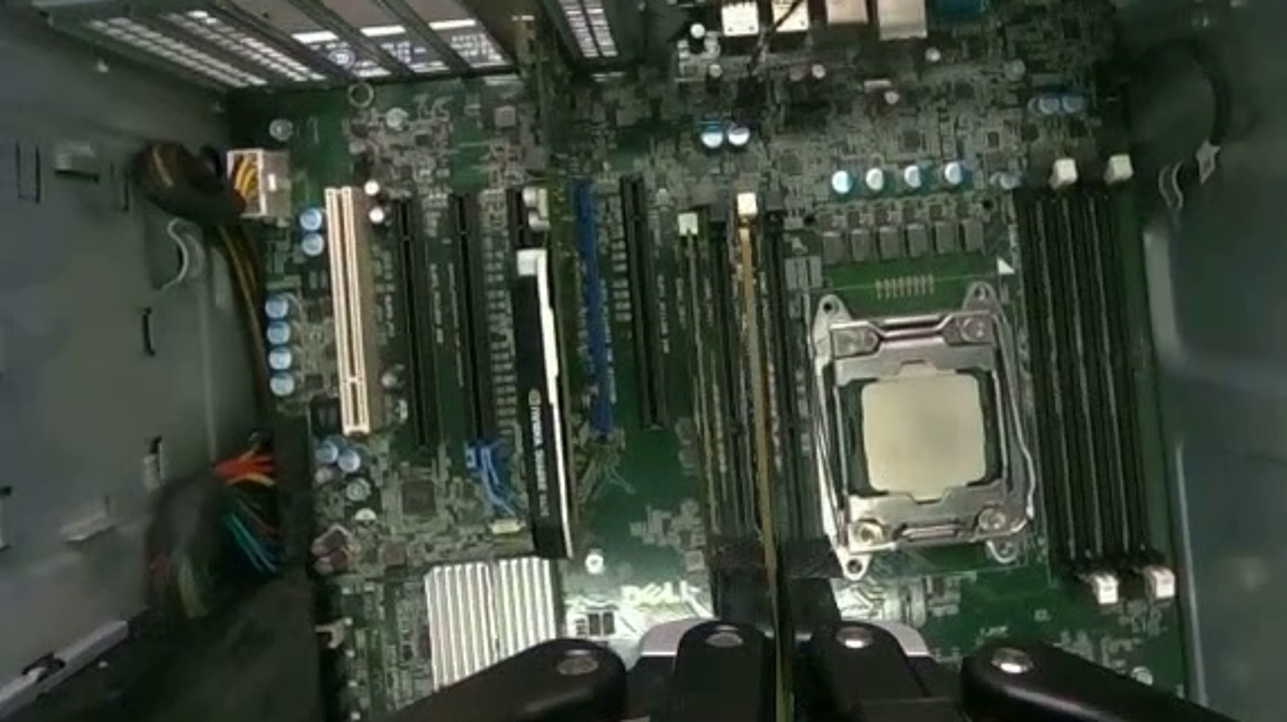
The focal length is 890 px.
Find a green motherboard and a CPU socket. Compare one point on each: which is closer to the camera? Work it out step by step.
Green motherboard: pixel (543, 208), depth ≈ 25.6 cm
CPU socket: pixel (923, 455), depth ≈ 31.8 cm
Depths: 25.6 < 31.8
Answer: green motherboard
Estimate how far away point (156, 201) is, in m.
0.258
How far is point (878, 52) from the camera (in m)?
0.331
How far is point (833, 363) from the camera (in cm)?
32.2
